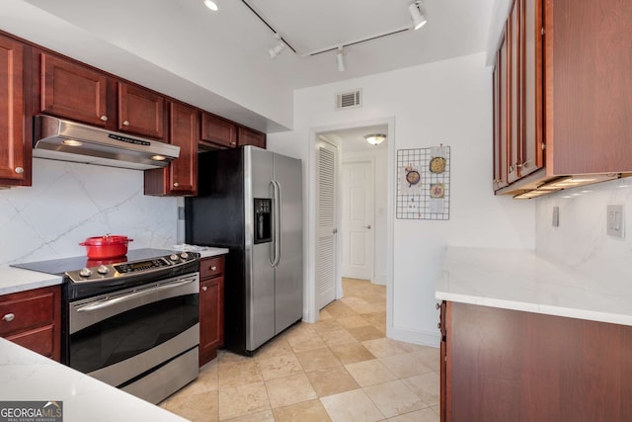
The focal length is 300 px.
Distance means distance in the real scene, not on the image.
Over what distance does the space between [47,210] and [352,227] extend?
4.10 metres

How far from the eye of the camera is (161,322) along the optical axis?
1931mm

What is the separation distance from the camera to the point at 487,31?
2.27 m

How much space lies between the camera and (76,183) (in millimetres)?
2113

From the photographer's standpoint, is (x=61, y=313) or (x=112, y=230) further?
(x=112, y=230)

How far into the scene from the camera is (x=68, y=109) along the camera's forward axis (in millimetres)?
1743

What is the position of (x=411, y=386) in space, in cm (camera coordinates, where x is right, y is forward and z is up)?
(67, 211, -124)

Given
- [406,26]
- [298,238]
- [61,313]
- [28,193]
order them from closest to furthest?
1. [61,313]
2. [28,193]
3. [406,26]
4. [298,238]

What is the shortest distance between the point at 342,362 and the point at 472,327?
58.2 inches

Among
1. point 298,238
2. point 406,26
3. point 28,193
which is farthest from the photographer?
point 298,238

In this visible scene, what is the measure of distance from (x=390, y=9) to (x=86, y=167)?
2425mm

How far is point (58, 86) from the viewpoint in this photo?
1.71 meters

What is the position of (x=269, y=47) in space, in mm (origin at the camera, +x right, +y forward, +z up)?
(-400, 2553, 1388)

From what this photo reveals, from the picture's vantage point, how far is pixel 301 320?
3332 millimetres

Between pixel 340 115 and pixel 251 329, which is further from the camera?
pixel 340 115

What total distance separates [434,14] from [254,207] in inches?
77.0

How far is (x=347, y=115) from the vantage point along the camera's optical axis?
313 centimetres

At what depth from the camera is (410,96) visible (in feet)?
9.35

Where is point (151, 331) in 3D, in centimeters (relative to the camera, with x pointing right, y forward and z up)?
(-103, 187, -75)

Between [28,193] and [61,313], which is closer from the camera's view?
[61,313]

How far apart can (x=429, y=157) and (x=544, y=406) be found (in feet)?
6.71

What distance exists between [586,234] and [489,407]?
38.3 inches

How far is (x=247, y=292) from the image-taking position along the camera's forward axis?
2.51 m
